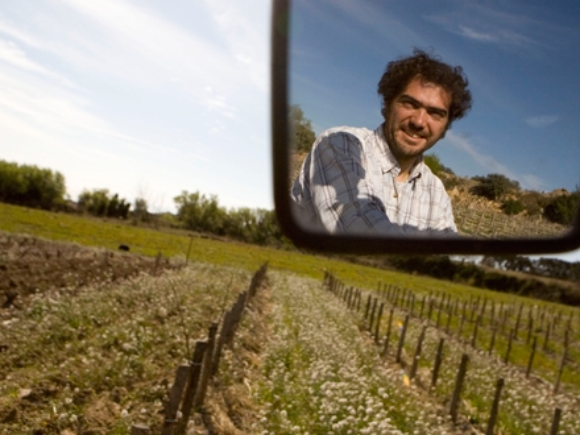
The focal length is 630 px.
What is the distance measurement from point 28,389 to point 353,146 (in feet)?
26.9

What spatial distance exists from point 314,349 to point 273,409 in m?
4.76

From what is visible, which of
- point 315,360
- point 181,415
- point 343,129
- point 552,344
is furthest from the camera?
point 552,344

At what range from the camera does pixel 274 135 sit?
5.09ft

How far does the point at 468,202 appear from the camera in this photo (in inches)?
58.7

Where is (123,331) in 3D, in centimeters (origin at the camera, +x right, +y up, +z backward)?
(-333, -229, -1301)

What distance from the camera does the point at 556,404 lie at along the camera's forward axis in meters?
14.1

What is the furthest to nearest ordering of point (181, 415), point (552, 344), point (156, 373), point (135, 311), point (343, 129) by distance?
point (552, 344)
point (135, 311)
point (156, 373)
point (181, 415)
point (343, 129)

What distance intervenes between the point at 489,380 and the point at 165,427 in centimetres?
1161

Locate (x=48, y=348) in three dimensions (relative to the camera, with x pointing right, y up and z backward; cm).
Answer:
(-407, -222, -1105)

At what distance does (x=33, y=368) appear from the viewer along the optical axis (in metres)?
9.85

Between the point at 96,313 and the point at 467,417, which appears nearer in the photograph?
the point at 467,417

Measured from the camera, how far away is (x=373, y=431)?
27.8 ft

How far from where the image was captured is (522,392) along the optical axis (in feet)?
48.2

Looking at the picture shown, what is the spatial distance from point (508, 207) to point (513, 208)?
0.02 m

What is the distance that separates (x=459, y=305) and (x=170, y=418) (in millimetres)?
47419

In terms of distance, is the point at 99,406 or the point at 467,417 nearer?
the point at 99,406

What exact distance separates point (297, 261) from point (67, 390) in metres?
58.6

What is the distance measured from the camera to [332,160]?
4.98 feet

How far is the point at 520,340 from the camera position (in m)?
31.1

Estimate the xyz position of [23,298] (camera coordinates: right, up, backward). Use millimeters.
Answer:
(-6435, -1961, -15865)

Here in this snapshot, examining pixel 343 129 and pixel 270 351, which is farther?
pixel 270 351

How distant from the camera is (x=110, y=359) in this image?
36.5ft
